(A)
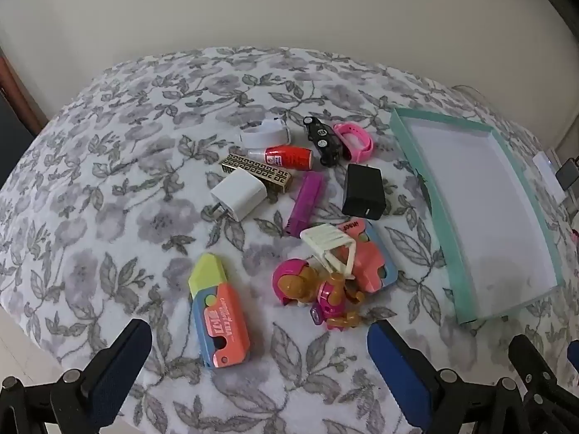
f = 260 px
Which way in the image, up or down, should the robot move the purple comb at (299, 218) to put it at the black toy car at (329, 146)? up
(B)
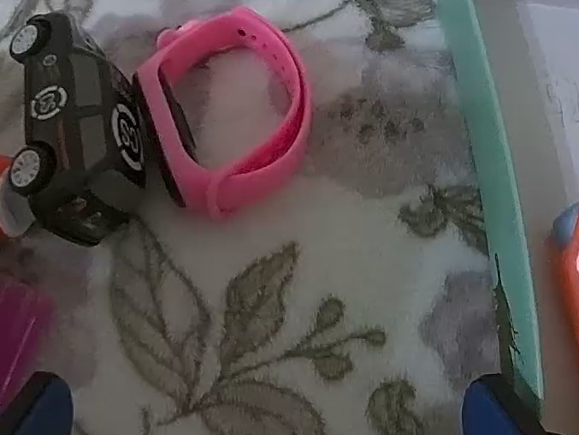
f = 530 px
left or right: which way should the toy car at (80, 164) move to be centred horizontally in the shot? right
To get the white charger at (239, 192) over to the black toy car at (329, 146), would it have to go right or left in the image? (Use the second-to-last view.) right
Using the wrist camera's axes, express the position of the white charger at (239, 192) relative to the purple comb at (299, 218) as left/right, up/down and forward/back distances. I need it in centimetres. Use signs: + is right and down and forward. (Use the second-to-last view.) [-5.8, -2.6, 0.0]
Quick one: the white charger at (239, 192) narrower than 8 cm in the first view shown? Yes.
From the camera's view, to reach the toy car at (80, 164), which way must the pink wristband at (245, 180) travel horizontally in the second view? left
